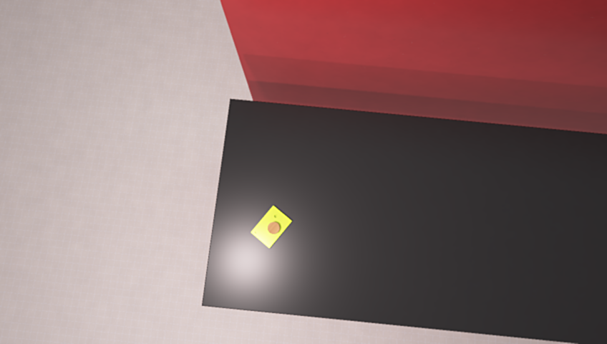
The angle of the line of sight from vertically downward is 11°.
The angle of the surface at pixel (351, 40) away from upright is 0°.
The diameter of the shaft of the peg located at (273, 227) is 0.03 metres.
